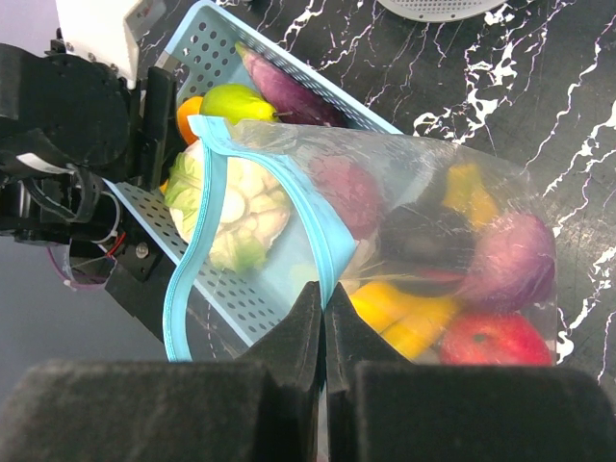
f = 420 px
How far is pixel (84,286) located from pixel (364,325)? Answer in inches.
Around 21.9 in.
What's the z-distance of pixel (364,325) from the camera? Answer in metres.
Close to 0.101 m.
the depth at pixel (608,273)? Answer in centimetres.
Depth: 30.7 cm.
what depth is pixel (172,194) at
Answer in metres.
It's about 0.379 m away.
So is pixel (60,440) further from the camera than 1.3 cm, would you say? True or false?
True
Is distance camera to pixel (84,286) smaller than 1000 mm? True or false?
True
